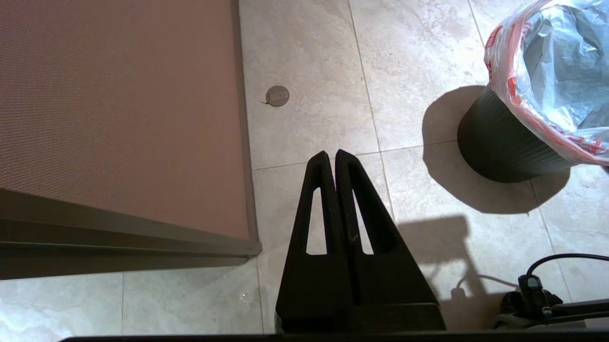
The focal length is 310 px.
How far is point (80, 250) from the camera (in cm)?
22.3
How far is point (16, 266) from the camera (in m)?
0.181
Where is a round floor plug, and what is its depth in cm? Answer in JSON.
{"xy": [278, 96], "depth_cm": 78.2}
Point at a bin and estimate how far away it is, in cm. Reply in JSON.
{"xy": [498, 143], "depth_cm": 55.5}
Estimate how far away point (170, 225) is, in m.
0.276
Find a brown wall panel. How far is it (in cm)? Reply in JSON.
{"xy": [119, 105], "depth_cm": 24.1}
